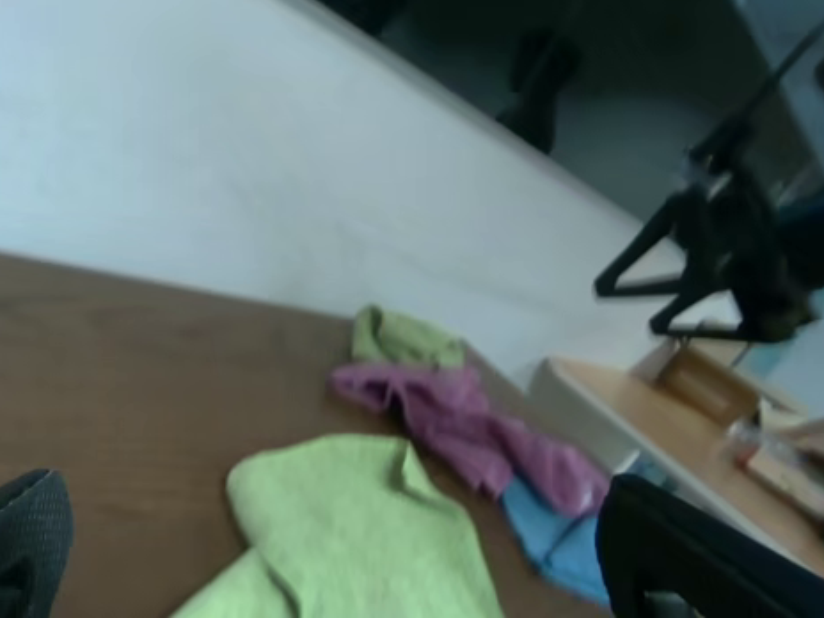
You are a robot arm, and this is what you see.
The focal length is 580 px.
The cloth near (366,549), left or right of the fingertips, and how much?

right: 31mm

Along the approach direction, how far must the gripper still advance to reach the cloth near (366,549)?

269mm

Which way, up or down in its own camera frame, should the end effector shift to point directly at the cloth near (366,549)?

down

